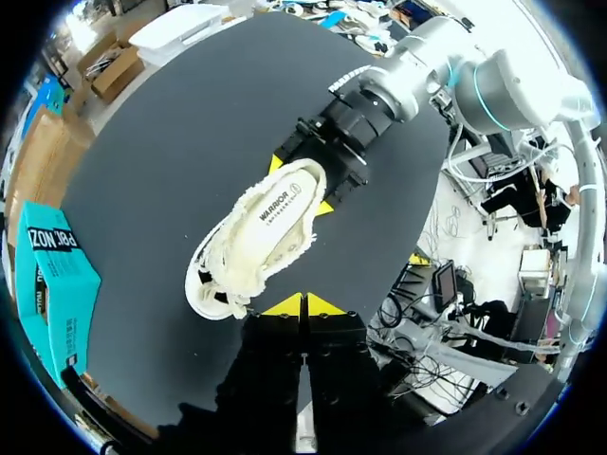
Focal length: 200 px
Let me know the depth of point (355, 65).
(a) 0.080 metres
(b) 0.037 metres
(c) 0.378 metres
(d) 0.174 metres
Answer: (c)
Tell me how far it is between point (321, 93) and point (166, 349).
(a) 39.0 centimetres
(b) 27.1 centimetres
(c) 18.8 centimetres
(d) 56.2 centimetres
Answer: (d)
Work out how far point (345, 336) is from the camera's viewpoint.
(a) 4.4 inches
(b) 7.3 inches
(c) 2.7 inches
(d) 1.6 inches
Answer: (c)
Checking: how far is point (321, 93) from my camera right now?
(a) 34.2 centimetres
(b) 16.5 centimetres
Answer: (a)
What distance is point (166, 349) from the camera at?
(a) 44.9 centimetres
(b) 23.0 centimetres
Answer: (b)
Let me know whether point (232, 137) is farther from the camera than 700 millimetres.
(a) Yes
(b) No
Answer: (b)
